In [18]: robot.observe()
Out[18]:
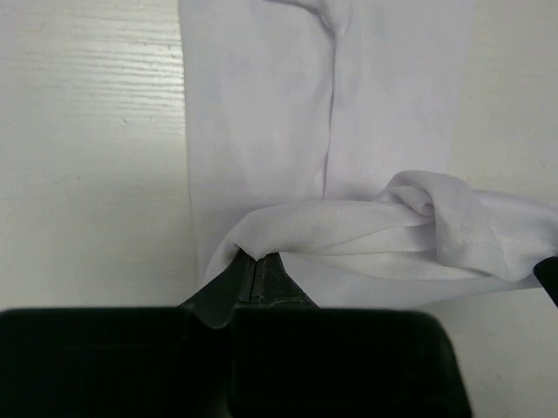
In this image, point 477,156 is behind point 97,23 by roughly 3 inches.
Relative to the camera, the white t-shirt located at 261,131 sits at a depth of 9 inches.
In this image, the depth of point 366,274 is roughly 6 inches.
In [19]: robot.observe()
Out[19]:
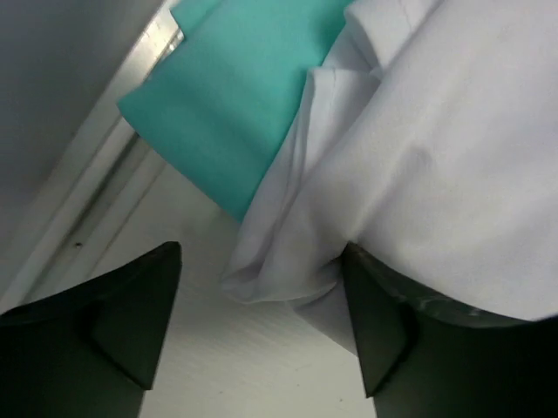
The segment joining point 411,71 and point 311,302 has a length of 4 inches.
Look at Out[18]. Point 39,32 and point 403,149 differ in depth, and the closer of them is point 39,32.
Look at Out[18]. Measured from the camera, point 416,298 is 7 inches away.
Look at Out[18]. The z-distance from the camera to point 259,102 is 9 inches.
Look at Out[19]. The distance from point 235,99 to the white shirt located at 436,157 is 3 inches.
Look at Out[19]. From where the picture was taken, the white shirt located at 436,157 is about 5 inches away.
